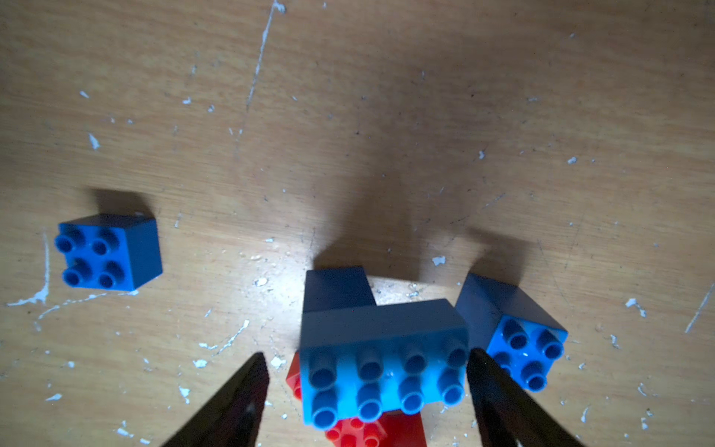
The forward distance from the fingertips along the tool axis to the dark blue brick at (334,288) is 31 millimetres.
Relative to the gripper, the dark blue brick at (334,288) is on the left.
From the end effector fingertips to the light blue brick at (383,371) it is 22 millimetres.
